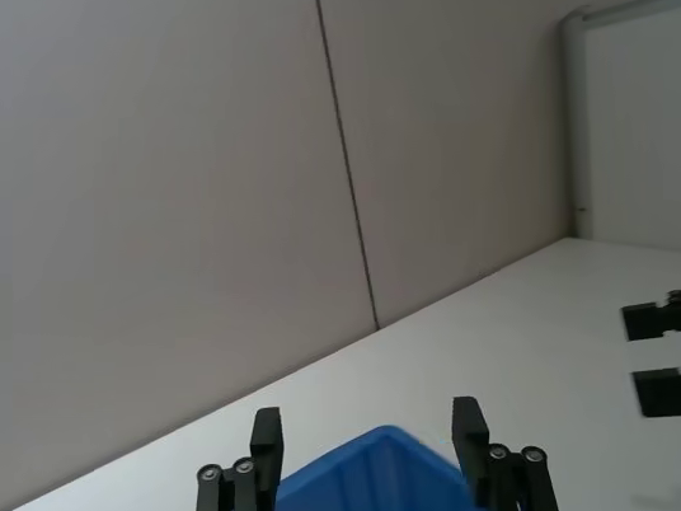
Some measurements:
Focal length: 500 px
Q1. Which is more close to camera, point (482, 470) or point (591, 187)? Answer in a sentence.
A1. Point (482, 470) is nearer the lens.

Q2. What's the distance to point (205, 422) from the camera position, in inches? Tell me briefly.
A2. Estimated at 20.6 inches.

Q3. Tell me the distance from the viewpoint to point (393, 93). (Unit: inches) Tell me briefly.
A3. 24.4 inches from the camera.

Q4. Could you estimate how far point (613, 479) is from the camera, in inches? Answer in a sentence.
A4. The camera is 14.4 inches from point (613, 479).

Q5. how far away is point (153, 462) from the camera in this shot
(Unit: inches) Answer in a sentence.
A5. The camera is 18.7 inches from point (153, 462).

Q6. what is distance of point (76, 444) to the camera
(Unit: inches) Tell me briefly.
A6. 18.7 inches.

